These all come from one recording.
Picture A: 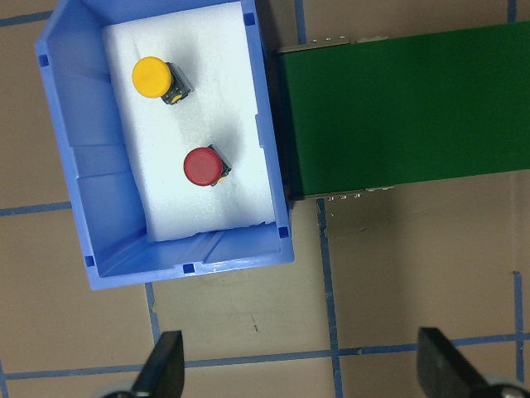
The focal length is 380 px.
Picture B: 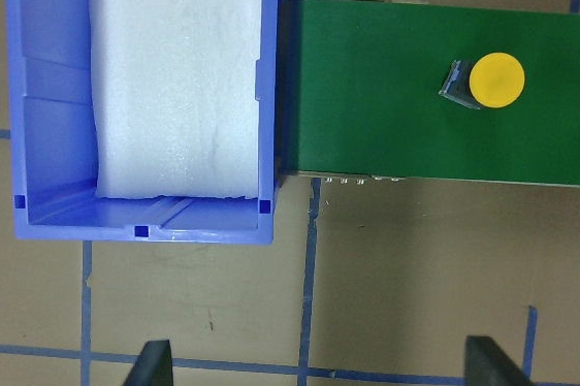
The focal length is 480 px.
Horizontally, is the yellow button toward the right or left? Right.
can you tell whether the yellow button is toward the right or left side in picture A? Left.
